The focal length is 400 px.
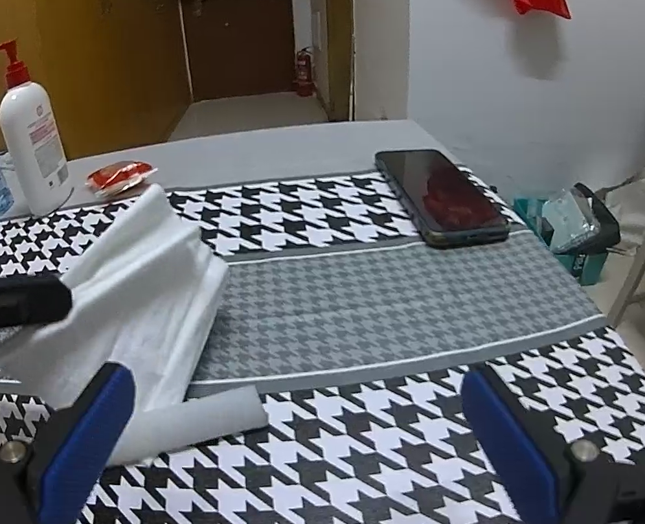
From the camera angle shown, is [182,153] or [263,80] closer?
[182,153]

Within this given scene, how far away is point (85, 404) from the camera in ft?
0.265

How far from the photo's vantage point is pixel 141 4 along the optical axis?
198.4 centimetres

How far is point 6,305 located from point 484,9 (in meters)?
1.432

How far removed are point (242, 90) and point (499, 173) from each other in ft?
9.492

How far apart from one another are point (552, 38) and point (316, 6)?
2.254 m

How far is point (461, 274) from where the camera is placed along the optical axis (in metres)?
0.269

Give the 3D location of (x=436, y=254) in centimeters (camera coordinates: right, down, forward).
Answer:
(8.4, -0.5, 28.7)

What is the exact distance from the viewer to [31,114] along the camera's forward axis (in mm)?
305

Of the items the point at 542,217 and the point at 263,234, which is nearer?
the point at 263,234

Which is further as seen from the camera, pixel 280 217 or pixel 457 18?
pixel 457 18

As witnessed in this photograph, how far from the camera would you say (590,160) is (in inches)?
56.83

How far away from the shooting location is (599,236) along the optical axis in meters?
1.197

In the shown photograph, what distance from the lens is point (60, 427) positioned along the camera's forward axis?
71 millimetres

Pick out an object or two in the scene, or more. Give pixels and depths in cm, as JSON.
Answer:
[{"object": "pump bottle", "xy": [32, 135], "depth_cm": 31.3}]

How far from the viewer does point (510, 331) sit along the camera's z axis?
0.223 meters

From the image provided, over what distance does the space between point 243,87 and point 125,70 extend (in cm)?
184.0

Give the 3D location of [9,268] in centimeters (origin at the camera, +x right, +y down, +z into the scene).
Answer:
(-29.0, 0.8, 28.5)
